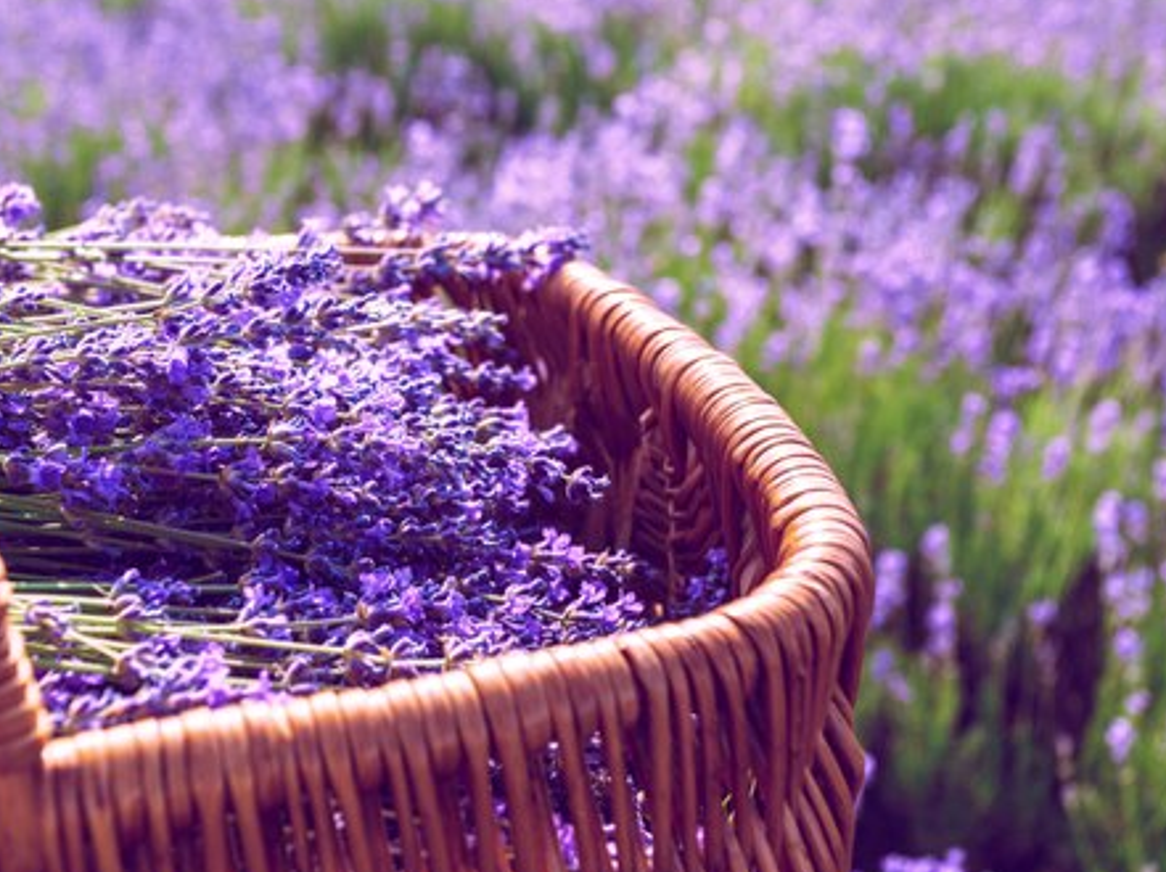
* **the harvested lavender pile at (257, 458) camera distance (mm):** 717
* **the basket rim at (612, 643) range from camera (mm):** 635
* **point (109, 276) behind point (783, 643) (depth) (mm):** 159
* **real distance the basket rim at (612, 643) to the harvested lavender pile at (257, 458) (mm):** 133
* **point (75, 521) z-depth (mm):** 699
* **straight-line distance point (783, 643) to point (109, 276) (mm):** 268
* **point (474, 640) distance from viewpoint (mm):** 679
